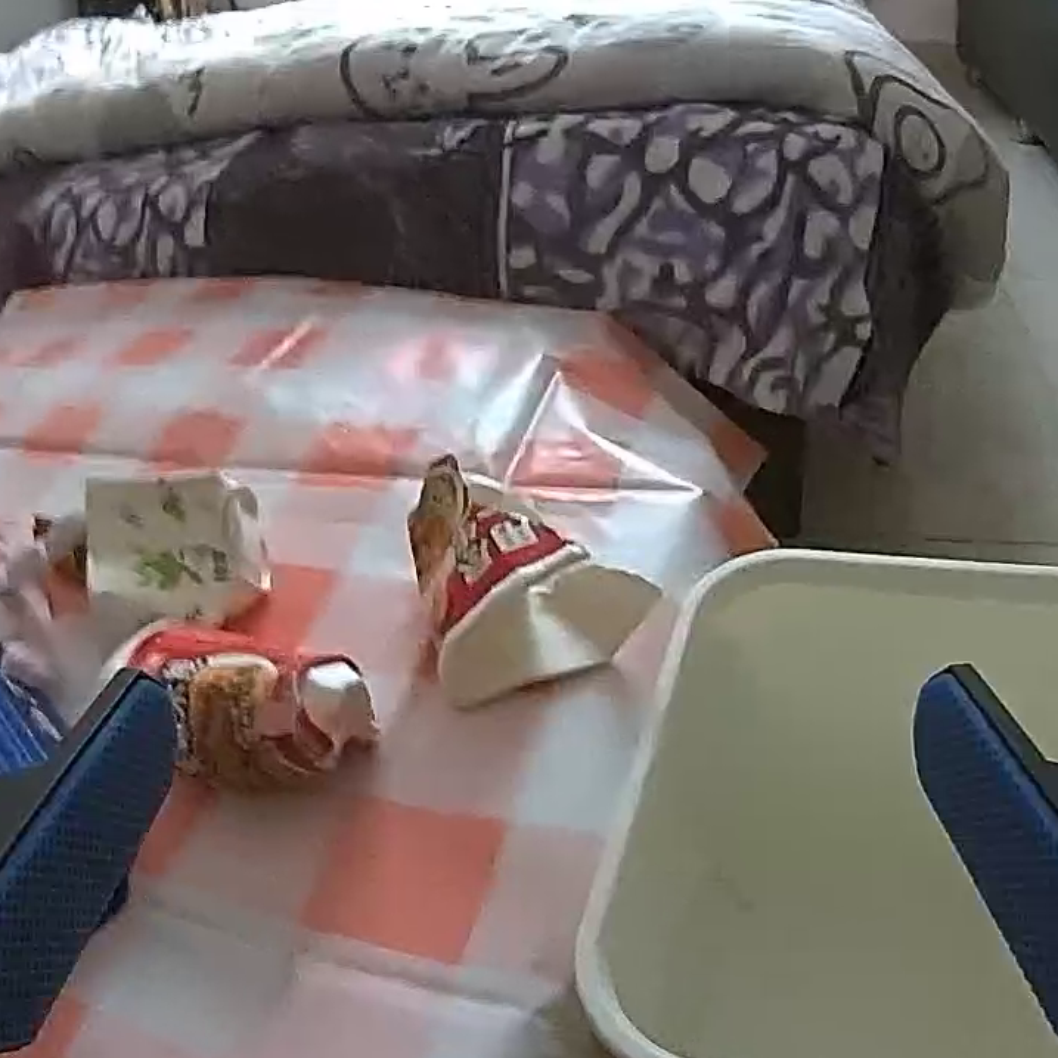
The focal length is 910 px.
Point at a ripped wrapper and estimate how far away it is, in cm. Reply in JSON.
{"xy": [521, 605], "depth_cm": 31.7}
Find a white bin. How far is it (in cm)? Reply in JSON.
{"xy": [791, 951], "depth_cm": 39.9}
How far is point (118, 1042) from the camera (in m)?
0.217
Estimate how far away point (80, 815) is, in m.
0.082
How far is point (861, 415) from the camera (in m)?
0.620
